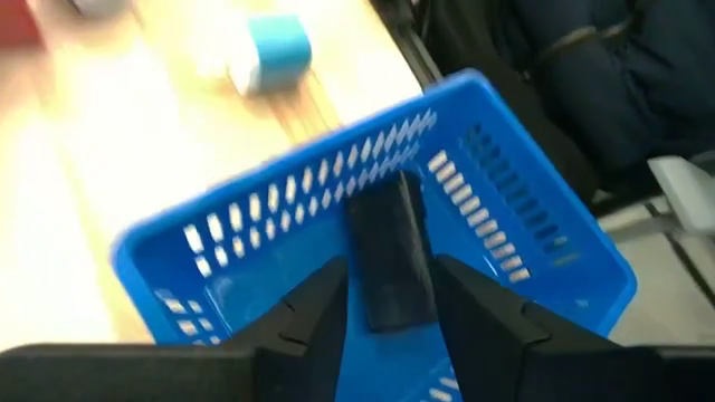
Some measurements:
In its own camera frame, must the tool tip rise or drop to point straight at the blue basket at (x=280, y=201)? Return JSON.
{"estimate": "up"}
